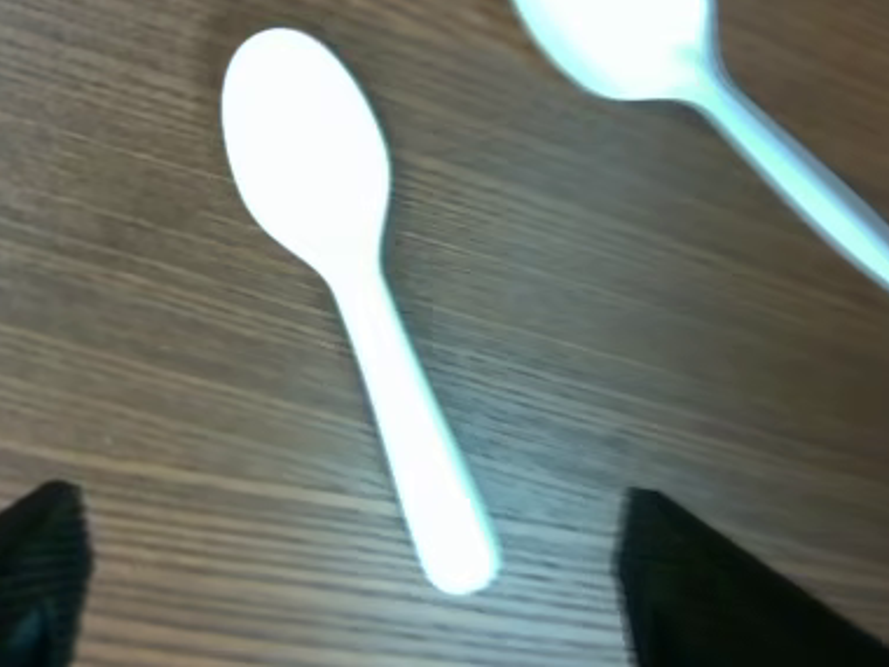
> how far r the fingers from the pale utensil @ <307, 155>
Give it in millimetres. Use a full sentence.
The pale utensil @ <307, 155> is located 89 mm from the end effector's fingertips.
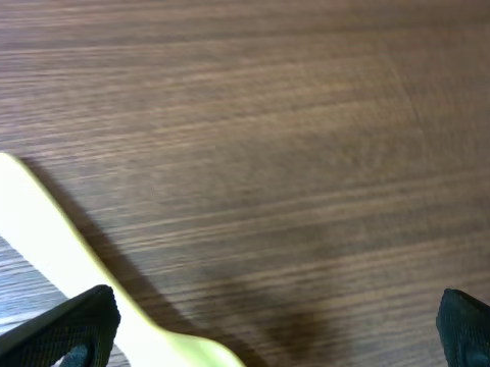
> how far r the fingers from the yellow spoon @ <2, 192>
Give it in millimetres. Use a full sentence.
The yellow spoon @ <2, 192> is located 122 mm from the end effector's fingertips.
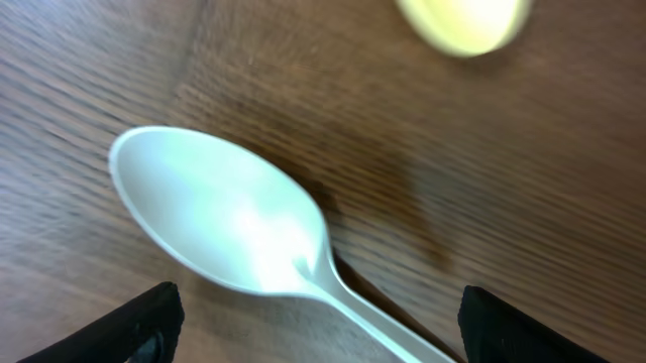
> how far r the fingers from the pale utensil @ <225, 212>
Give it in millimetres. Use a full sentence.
The pale utensil @ <225, 212> is located 37 mm from the end effector's fingertips.
